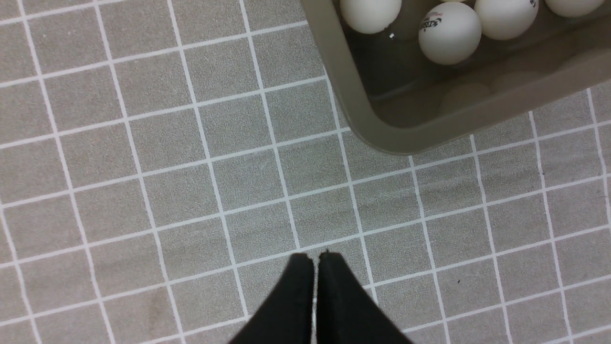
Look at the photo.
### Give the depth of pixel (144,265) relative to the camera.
approximately 301 mm

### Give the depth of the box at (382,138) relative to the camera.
approximately 221 mm

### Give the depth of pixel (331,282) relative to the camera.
approximately 96 mm

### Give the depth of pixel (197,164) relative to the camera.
approximately 300 mm

